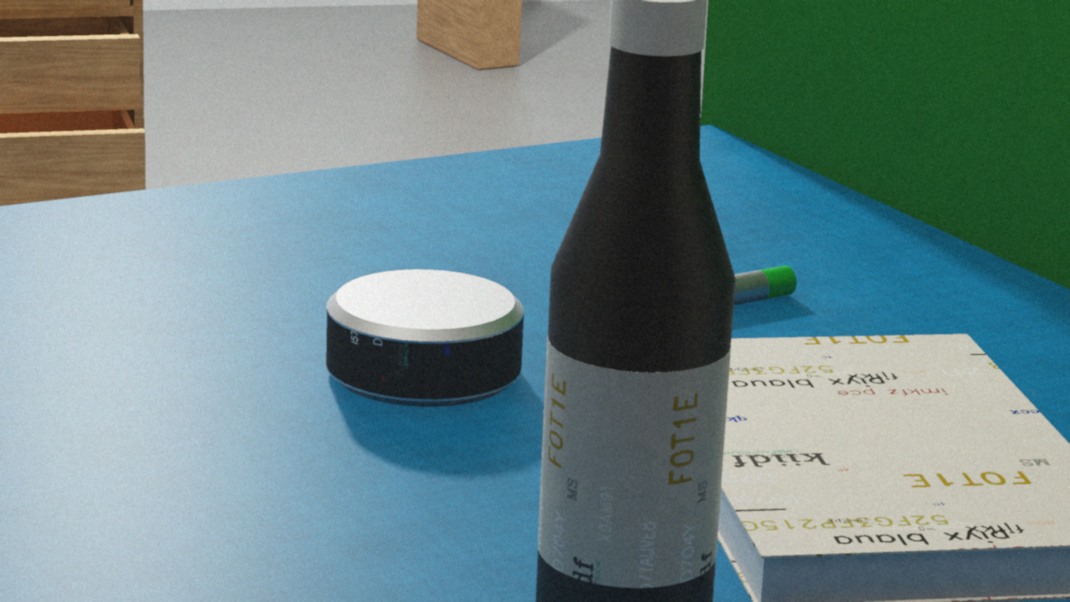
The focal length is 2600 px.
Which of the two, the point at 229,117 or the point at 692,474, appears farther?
the point at 229,117

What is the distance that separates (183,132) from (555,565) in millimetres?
2995

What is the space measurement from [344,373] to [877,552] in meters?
0.276

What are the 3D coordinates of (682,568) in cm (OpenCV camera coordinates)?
(4.8, 8.7, 84.9)

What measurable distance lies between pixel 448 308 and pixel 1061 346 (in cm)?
29.5

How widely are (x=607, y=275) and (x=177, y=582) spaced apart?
0.216 m

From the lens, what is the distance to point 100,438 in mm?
1049

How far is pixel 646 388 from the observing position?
2.699 feet

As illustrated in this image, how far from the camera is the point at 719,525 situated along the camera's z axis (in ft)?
3.230

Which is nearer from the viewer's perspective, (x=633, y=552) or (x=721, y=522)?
(x=633, y=552)

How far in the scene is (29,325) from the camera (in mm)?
1169

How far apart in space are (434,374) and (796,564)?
0.222 meters

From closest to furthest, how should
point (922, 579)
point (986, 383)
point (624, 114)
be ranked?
point (624, 114)
point (922, 579)
point (986, 383)

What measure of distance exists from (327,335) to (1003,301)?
0.346 m

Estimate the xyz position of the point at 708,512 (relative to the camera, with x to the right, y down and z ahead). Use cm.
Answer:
(5.7, 7.0, 85.2)

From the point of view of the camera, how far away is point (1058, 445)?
3.372ft

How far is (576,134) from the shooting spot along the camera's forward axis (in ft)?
12.688

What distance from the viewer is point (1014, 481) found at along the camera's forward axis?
991 millimetres

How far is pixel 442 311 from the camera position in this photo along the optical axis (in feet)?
3.629

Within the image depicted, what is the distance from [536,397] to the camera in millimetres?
1112

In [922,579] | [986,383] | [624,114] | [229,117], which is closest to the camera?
[624,114]

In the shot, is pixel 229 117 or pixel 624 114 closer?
pixel 624 114

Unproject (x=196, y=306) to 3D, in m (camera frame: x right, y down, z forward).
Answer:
(-0.157, 0.003, 1.203)
